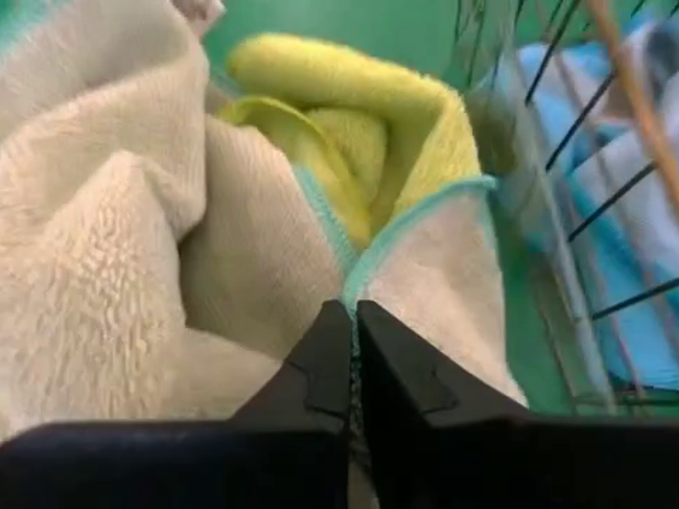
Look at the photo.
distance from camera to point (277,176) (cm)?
13.4 centimeters
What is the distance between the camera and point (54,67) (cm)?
12.3 centimeters
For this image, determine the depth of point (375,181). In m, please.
0.196 meters
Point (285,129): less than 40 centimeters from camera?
yes
